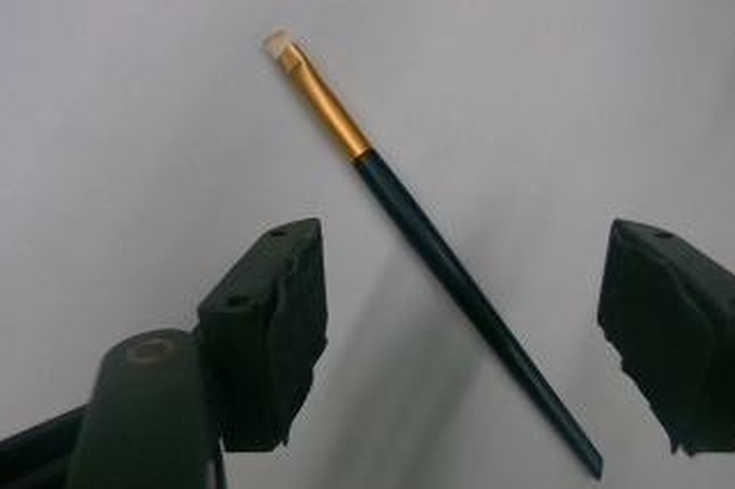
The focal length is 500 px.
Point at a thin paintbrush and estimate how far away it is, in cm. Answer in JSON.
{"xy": [414, 223], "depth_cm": 13.7}
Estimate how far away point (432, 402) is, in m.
0.14
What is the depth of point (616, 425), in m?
0.14
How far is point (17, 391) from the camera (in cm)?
12.3
